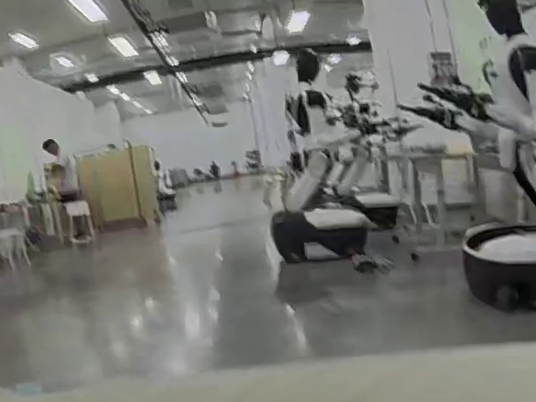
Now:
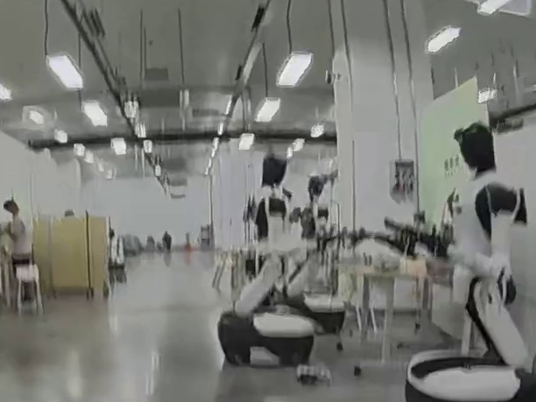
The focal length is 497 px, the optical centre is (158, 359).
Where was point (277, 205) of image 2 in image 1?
[315, 99]
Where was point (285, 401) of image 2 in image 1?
[345, 288]
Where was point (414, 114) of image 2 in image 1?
[445, 7]
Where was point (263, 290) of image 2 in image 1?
[311, 186]
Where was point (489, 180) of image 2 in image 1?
[519, 42]
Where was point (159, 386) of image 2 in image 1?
[218, 288]
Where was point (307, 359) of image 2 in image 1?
[363, 250]
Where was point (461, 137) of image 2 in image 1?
[485, 3]
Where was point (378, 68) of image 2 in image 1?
out of view
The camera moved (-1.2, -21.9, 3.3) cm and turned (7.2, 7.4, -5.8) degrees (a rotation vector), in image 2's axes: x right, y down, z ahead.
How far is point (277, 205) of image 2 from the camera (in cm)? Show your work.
Match in image 1: (315, 99)
Lens distortion: too large to triangulate
Depth by eye ≈ 338.5 cm
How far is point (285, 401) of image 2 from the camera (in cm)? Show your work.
Match in image 1: (345, 288)
Lens distortion: too large to triangulate
Depth by eye ≈ 292.6 cm
